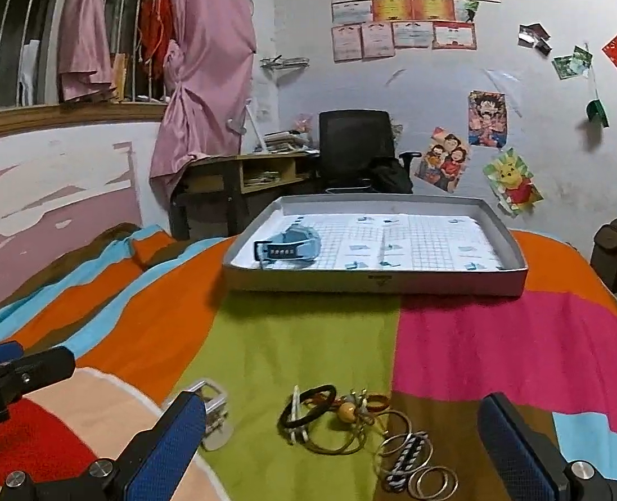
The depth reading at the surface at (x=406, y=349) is 0.312 metres.
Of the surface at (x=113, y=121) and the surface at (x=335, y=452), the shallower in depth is the surface at (x=335, y=452).
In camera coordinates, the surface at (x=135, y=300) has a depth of 0.484 metres.
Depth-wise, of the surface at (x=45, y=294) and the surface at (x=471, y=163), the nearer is the surface at (x=45, y=294).
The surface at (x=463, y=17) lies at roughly 1.729 metres from the camera.
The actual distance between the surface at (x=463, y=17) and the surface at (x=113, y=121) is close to 2.099 metres.
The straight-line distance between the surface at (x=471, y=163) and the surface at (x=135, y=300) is 2.089 metres.
